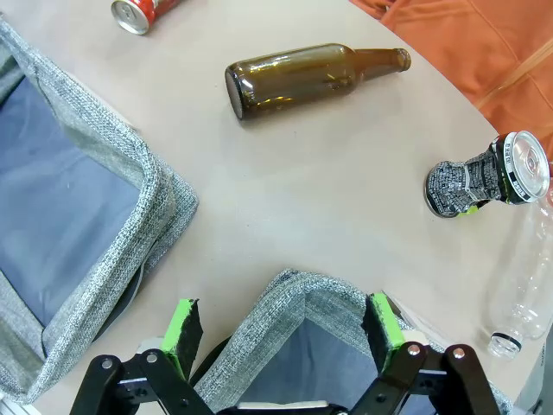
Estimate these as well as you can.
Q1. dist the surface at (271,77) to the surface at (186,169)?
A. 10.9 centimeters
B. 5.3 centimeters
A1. A.

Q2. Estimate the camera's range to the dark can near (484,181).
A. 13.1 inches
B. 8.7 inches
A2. B.

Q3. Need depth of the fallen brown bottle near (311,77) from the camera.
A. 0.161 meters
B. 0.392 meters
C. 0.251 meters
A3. C.

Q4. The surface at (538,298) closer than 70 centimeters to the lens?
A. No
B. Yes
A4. B.

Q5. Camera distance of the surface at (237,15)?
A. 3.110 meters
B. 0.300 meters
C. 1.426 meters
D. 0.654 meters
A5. B.

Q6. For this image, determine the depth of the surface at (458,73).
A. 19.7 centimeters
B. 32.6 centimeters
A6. B.

